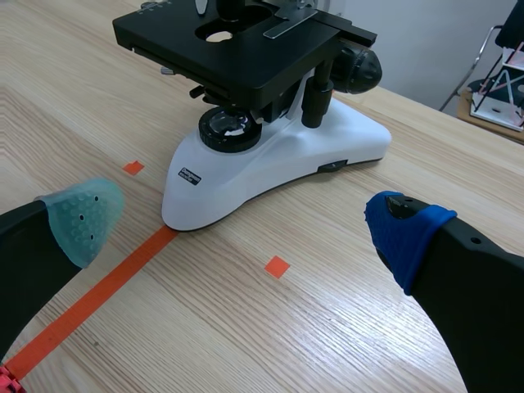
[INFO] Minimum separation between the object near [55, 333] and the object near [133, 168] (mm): 92
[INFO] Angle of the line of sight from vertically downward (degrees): 38
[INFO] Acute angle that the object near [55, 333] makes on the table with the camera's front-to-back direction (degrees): 32
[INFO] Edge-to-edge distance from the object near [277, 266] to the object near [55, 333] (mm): 100
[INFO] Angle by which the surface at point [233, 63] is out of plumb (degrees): 89
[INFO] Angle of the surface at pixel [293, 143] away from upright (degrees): 56
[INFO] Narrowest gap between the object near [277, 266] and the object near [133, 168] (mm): 199
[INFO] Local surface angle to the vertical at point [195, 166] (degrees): 62
